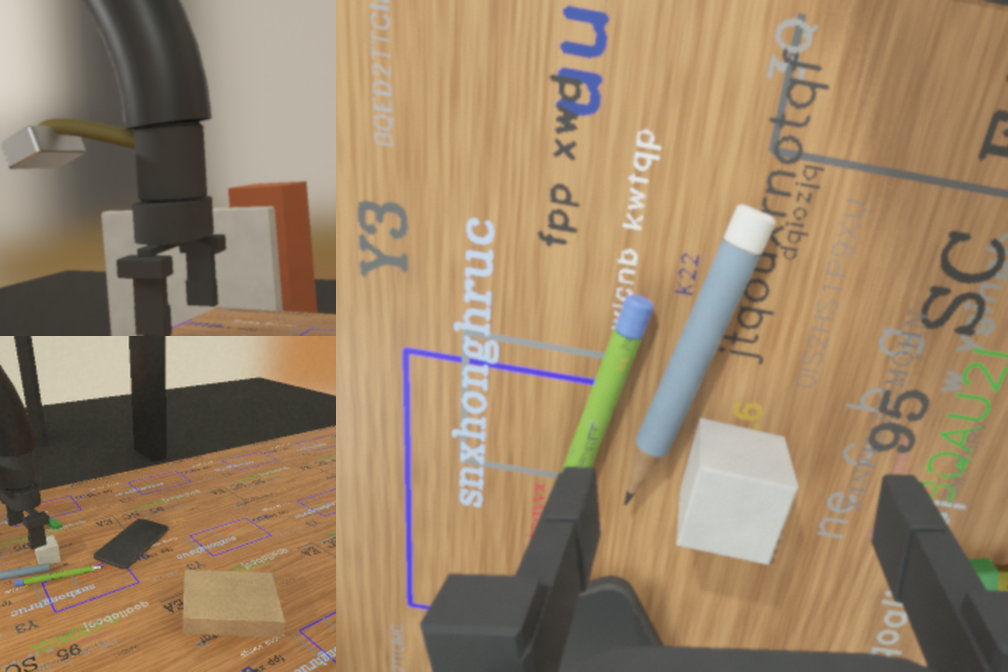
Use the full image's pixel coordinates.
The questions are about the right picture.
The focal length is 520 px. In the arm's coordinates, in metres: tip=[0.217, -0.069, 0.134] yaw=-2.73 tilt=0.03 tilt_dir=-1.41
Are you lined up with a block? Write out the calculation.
Block: at (735, 491)
Spot straight below the gripper: (726, 401)
Error right in the image ≈ 0.002 m
Error up in the image ≈ -0.017 m
Image right, in the arm's axes = (cos(yaw), sin(yaw)) = (cos(-2.73), sin(-2.73)) = (-0.916, -0.400)
Image up, in the arm's axes = (-sin(yaw), cos(yaw)) = (0.400, -0.916)
Move = error right * image right + error up * image up = 0.002 * (-0.916, -0.400) + (-0.017) * (0.400, -0.916) = (-0.009, 0.015) m
Target = tip + move = (0.217, -0.069) + (-0.009, 0.015) = (0.208, -0.054) m
Length of the move = sqrt((-0.009)^2 + 0.015^2) = 0.017 m
Lined up (within 0.02 m)? 0.017 < 0.02, so yes
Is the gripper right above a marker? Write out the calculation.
Marker: at (700, 339)
Spot straight below the gripper: (726, 401)
Error right in the image ≈ -0.010 m
Error up in the image ≈ 0.033 m
Image right, in the arm's axes = (cos(yaw), sin(yaw)) = (cos(-2.73), sin(-2.73)) = (-0.916, -0.400)
Image up, in the arm's axes = (-sin(yaw), cos(yaw)) = (0.400, -0.916)
Move = error right * image right + error up * image up = -0.010 * (-0.916, -0.400) + 0.033 * (0.400, -0.916) = (0.022, -0.026) m
Target = tip + move = (0.217, -0.069) + (0.022, -0.026) = (0.239, -0.095) m
Length of the move = sqrt(0.022^2 + (-0.026)^2) = 0.034 m
Lined up (within 0.02 m)? 0.034 >= 0.02, so no
